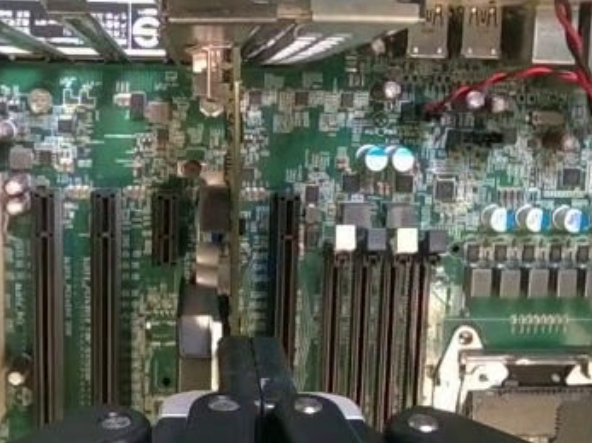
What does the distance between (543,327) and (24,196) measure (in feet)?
0.625

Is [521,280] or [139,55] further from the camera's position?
[521,280]

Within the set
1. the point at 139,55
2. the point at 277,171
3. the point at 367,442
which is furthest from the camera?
the point at 277,171

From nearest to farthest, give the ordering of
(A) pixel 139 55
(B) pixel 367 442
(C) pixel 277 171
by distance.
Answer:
(B) pixel 367 442
(A) pixel 139 55
(C) pixel 277 171

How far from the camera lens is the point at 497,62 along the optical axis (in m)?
0.233

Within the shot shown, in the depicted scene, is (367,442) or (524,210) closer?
(367,442)

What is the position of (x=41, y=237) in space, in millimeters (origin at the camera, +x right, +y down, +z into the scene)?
(-85, 6, 215)

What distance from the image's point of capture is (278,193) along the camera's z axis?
231 millimetres

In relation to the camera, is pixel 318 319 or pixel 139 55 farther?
pixel 318 319

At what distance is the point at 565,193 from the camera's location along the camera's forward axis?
25.4 centimetres

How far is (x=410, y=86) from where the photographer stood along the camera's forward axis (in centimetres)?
23.7

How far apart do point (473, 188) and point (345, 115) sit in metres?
0.053

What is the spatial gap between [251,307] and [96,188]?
0.068 meters

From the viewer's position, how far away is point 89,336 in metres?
0.230

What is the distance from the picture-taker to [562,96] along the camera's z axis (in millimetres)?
248

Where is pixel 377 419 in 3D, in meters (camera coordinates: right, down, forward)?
(0.028, 0.071, 0.251)

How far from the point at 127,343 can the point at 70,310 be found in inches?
0.90

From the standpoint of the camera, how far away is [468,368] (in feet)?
0.835

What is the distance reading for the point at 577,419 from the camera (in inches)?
10.50

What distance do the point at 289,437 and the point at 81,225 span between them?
143 millimetres

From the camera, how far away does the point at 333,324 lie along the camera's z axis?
0.799 feet

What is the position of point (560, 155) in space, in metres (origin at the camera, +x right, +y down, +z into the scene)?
(0.092, -0.024, 0.251)

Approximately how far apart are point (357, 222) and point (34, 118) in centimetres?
11.6
